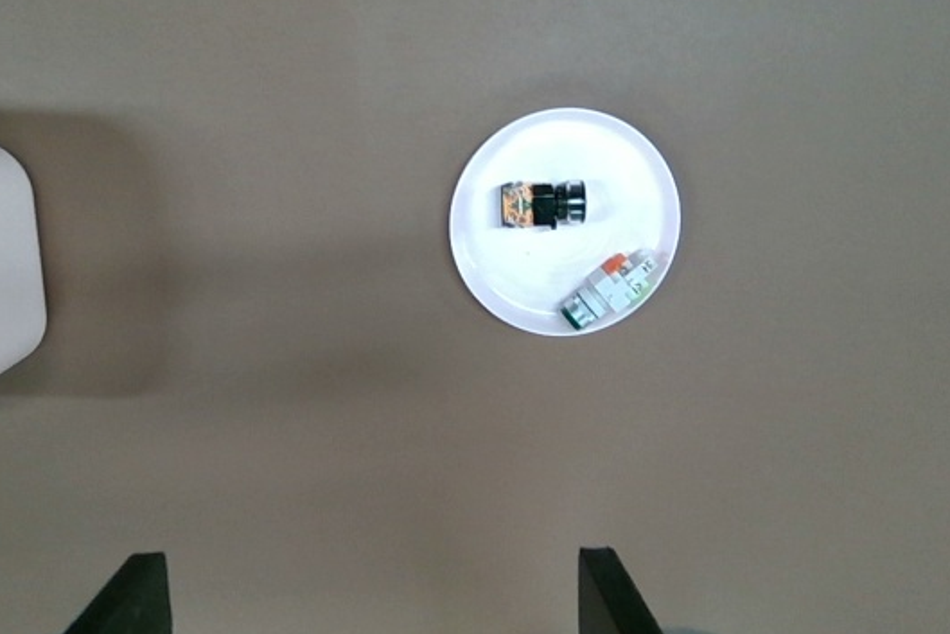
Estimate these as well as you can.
How far is the white plate located at x=519, y=272 beyond where the jaws currently end, along the gripper axis? Answer in m. Number only. -> 0.431
Give me the in-plane correction for aiming the gripper at the white plate located at x=519, y=272. Answer in m. Number only. Positive means left and down. -> [-0.100, -0.042]
